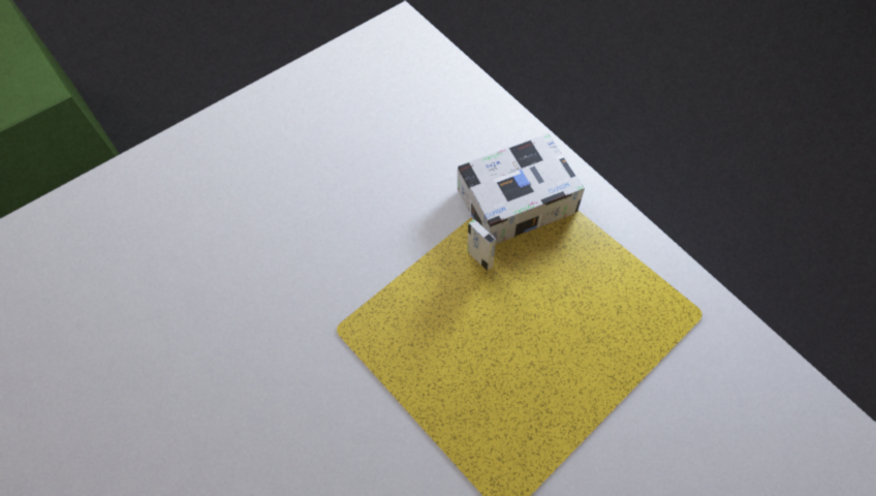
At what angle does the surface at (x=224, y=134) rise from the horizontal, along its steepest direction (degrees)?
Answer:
0
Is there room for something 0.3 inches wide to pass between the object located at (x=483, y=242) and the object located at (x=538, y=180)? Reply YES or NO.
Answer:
YES.
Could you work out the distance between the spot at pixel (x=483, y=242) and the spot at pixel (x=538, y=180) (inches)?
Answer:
4.9
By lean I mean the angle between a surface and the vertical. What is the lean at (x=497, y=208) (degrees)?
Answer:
90
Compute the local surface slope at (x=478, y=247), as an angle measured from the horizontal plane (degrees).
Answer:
90
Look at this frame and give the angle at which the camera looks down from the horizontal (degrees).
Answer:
61
